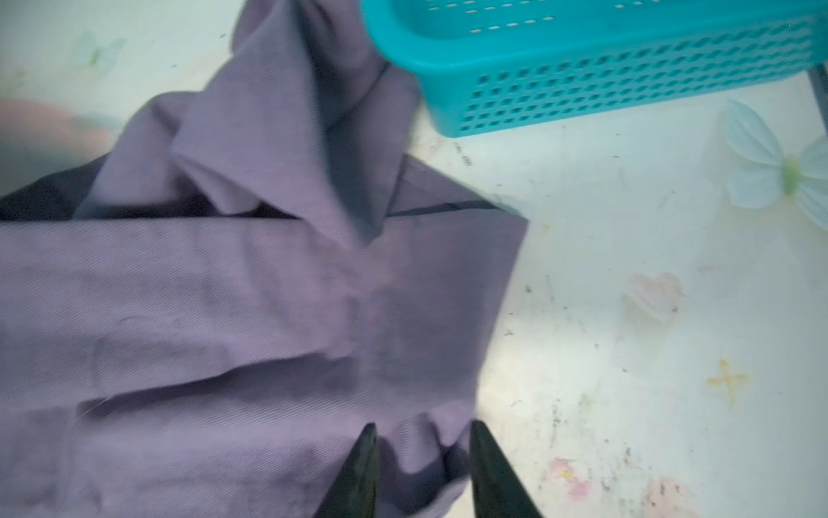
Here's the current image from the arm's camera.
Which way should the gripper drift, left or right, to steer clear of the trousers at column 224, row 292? right
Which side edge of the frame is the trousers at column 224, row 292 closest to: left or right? left
